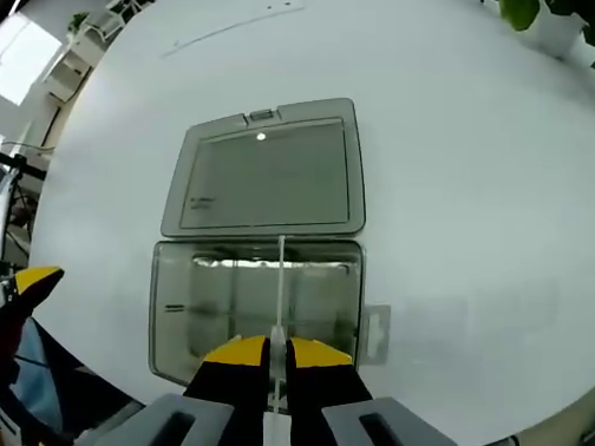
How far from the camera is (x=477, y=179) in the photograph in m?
0.171

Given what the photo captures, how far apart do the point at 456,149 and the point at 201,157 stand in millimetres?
233

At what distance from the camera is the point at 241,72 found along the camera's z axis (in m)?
0.270

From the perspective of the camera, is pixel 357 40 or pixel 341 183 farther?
pixel 357 40

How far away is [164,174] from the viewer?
0.258 m

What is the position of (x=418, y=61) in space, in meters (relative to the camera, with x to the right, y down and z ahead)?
(0.138, -0.179, 0.212)

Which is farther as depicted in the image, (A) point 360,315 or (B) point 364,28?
(B) point 364,28

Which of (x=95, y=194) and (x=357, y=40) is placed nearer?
(x=357, y=40)

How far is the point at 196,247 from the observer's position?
0.610 ft

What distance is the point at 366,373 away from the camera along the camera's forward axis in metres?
0.159

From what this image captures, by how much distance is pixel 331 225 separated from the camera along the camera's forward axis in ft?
0.536

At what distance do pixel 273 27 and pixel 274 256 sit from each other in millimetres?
329

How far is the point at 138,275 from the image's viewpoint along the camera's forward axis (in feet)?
0.766

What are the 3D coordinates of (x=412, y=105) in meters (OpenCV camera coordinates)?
(0.112, -0.112, 0.202)

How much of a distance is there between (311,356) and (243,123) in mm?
196

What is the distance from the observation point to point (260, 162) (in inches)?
7.87

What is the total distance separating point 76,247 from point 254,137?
0.350 m

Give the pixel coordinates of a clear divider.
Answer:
(280,281)
